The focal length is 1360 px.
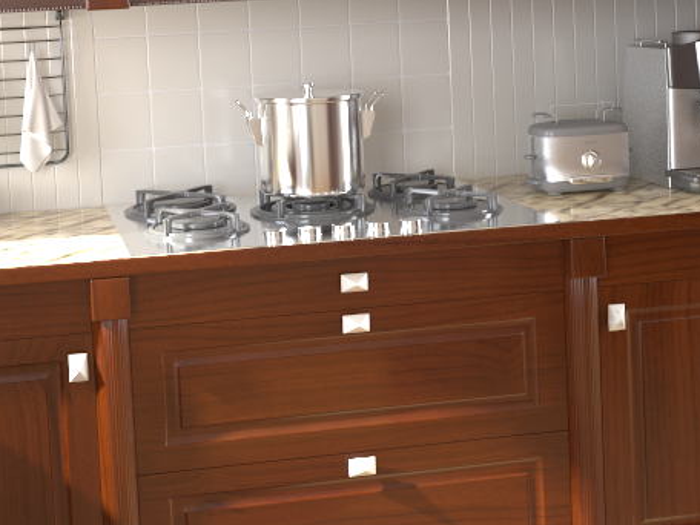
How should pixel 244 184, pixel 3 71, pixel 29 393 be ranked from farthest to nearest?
1. pixel 244 184
2. pixel 3 71
3. pixel 29 393

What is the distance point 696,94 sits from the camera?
114 inches

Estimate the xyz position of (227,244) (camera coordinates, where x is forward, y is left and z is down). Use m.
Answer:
(2.48, 0.22, -0.03)

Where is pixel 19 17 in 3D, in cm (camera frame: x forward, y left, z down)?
(286, 72, -53)

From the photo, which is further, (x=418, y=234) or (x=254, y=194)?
(x=254, y=194)

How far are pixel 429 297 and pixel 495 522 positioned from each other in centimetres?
46

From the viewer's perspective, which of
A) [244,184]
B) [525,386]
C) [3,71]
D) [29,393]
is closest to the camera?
[29,393]

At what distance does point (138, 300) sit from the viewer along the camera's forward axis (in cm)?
246

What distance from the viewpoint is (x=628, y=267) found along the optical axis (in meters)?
2.69

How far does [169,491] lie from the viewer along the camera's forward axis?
100 inches

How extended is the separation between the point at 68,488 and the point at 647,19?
1721 millimetres

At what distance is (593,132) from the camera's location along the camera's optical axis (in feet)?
9.43

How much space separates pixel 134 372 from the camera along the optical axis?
8.16 feet

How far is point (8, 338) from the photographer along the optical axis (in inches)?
95.1

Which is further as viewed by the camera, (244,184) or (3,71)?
(244,184)

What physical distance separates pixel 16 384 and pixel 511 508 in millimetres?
978

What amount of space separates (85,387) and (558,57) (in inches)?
55.0

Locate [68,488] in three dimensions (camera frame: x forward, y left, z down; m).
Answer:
(2.50, 0.51, 0.41)

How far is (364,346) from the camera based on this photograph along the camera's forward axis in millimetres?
2595

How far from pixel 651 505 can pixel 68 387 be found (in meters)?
1.16

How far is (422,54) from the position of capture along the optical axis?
311cm

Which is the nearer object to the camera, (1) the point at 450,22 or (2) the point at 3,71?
(2) the point at 3,71

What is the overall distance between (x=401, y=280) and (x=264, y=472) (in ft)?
1.43
